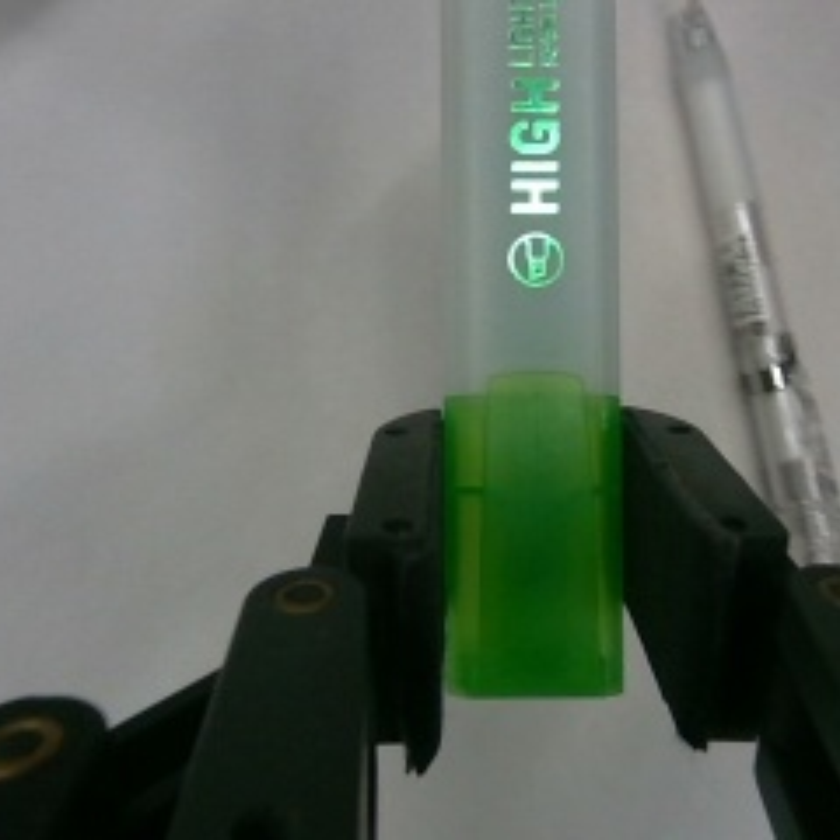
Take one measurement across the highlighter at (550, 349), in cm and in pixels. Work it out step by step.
Real span ≈ 1.9 cm
Edge pixels: (454, 350), (619, 349)
Span in pixels = √((619 - 454)² + (350 - 349)²) = 165 px
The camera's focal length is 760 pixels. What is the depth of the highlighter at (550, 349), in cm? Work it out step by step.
Depth = focal length · real span / span in pixels = 760 · 1.9 / 165 = 8.8 cm
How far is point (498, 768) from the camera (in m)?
0.154
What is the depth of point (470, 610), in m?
0.087
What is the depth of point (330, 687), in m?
0.057
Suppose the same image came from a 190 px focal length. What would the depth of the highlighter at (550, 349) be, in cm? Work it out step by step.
Depth = focal length · real span / span in pixels = 190 · 1.9 / 165 = 2.2 cm
